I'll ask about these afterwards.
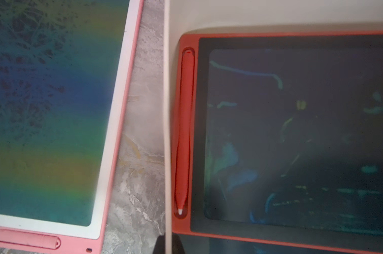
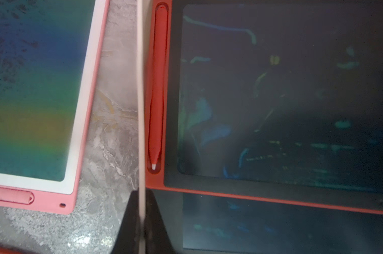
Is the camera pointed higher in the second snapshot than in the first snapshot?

no

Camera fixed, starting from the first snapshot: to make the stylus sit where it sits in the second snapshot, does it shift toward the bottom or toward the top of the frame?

toward the top

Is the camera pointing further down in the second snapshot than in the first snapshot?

yes

